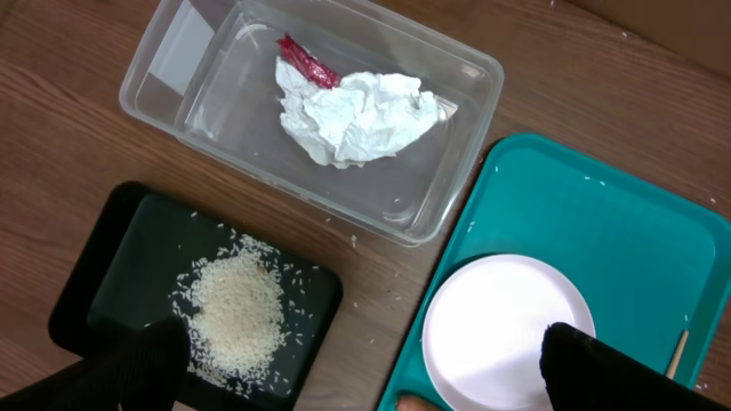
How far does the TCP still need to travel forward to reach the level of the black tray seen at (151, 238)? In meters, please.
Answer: approximately 0.292 meters
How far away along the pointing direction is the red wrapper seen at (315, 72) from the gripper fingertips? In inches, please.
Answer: approximately 13.5 inches
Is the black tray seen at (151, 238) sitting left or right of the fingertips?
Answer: left
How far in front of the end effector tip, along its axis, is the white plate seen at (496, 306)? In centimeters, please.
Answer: approximately 25.3 centimeters
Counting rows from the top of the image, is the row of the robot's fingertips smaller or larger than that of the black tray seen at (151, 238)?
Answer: larger
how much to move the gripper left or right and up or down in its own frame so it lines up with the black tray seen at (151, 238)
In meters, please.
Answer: left by 0.247 meters / down by 0.146 meters
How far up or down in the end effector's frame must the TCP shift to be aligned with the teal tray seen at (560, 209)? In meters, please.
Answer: down by 0.118 meters
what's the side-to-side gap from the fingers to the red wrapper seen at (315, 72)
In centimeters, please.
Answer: left by 5.4 centimeters
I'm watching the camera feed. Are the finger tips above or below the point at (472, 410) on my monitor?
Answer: above
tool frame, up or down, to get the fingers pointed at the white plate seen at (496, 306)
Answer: down
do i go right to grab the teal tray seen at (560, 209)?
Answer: yes
